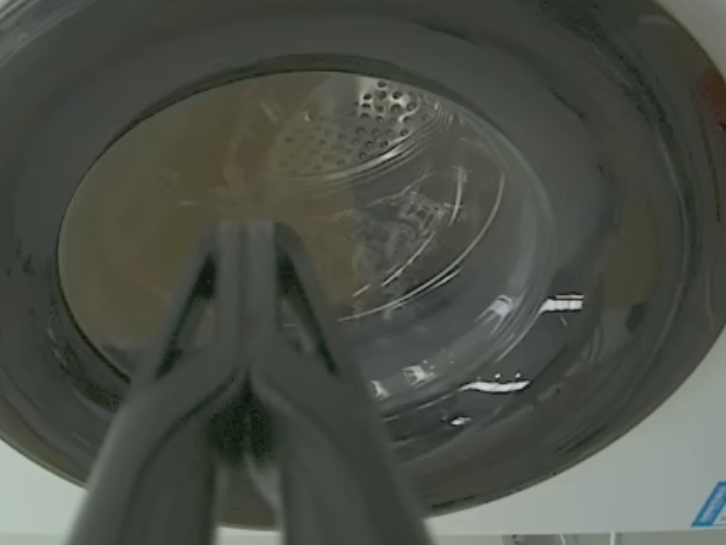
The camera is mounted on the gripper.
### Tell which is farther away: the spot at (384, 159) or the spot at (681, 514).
the spot at (681, 514)

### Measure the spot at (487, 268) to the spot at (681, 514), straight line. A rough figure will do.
324 mm

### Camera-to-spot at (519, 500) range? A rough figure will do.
736 mm

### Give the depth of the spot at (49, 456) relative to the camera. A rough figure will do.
587 mm

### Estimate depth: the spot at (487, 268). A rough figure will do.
600 mm

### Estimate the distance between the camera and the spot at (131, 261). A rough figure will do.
548 mm

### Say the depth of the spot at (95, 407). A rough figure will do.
579 mm

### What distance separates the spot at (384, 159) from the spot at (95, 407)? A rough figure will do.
257 mm

